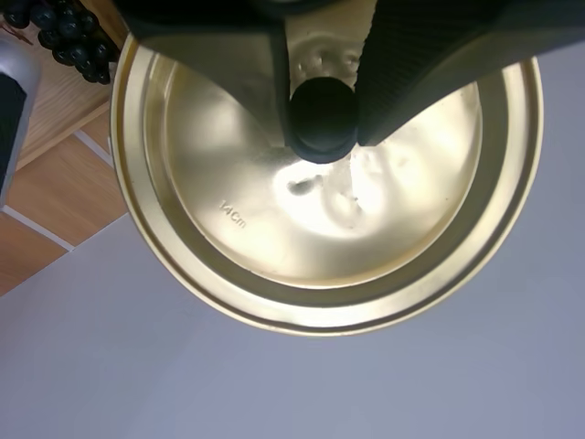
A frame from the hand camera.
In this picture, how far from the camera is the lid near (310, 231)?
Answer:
The camera's distance to the lid near (310, 231) comes out to 6 in.
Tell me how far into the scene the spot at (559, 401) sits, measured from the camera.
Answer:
Looking through the camera, the spot at (559, 401) is about 8 in away.
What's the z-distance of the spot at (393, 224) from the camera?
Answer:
The distance from the camera to the spot at (393, 224) is 6 in.
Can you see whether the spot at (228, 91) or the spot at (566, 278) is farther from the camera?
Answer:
Depth comparison of the spot at (228, 91) and the spot at (566, 278): the farther is the spot at (566, 278).
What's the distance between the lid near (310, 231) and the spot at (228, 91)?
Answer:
The actual distance between the lid near (310, 231) and the spot at (228, 91) is close to 3 in.
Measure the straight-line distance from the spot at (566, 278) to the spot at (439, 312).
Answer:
The segment joining the spot at (566, 278) and the spot at (439, 312) has a length of 3 in.
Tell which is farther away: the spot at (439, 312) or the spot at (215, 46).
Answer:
Comparing the spot at (215, 46) and the spot at (439, 312), the more distant object is the spot at (439, 312).
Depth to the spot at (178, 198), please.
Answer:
Measured from the camera, the spot at (178, 198) is 6 in away.
